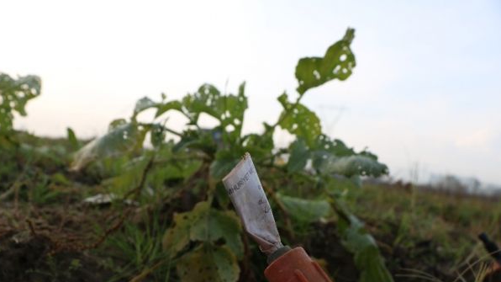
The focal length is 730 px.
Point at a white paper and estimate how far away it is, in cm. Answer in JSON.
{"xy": [252, 204], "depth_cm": 36.4}
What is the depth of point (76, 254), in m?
0.52
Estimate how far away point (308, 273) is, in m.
0.37
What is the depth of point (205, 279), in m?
0.51
